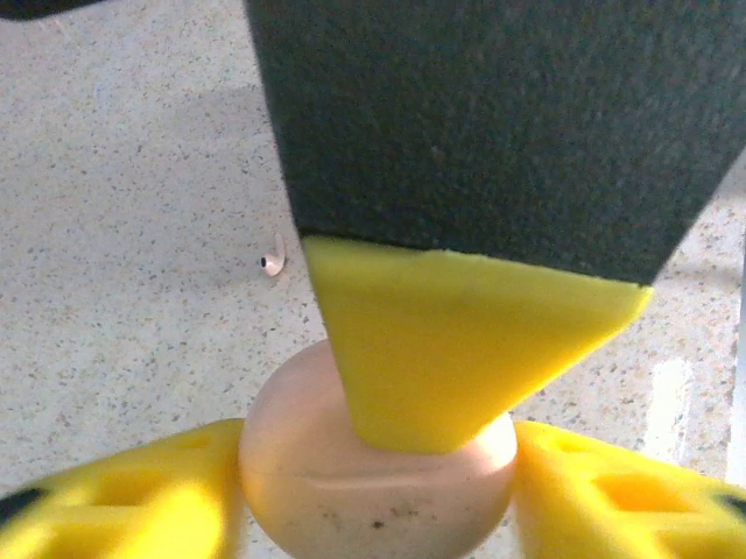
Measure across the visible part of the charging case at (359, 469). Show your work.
Real size: about 4.6 cm
Edges: (245, 422), (496, 525)
Size in the image = sqrt((496 - 245)^2 + (525 - 422)^2) = 271 px
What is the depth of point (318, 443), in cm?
6.9
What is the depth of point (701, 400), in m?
0.227
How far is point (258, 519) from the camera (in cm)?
7.6
